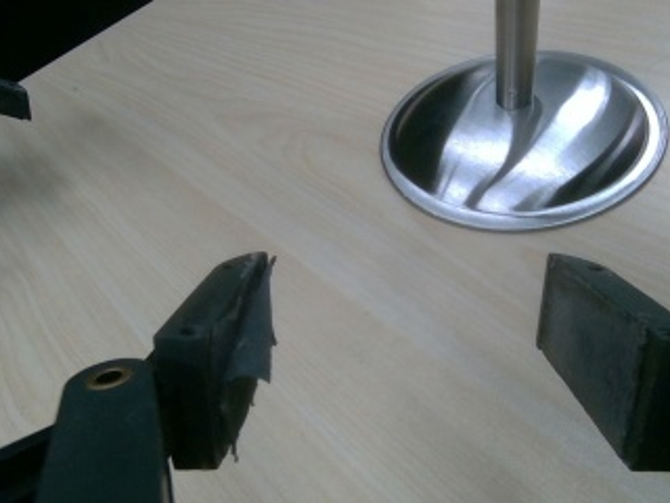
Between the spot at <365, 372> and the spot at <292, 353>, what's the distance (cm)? 3.5 centimetres
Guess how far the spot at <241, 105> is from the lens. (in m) 0.340 metres
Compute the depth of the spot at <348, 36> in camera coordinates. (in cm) 35.6 centimetres
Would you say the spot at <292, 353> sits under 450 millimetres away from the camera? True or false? true
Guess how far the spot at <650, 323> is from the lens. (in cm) 6.7 centimetres
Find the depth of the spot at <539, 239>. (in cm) 20.0 centimetres
